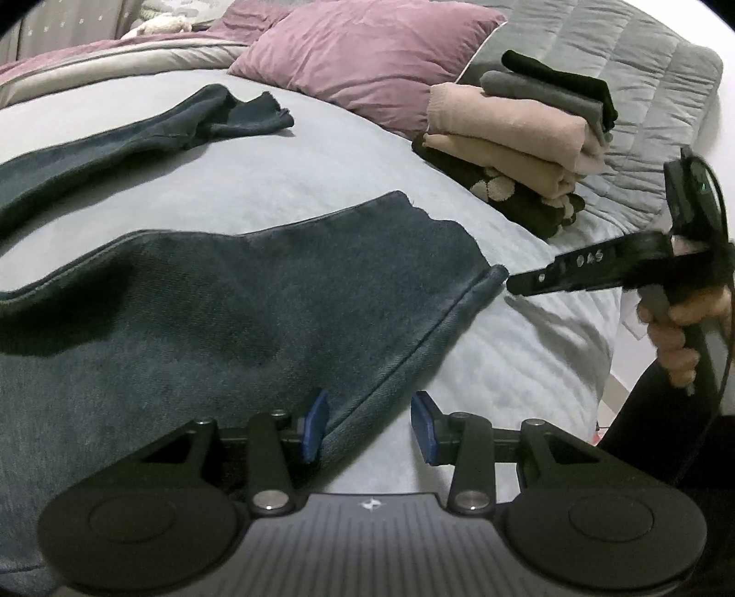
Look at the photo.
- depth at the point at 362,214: 0.299 metres
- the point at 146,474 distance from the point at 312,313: 0.147 metres
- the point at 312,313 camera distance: 0.200 metres
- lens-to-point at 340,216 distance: 0.282 metres
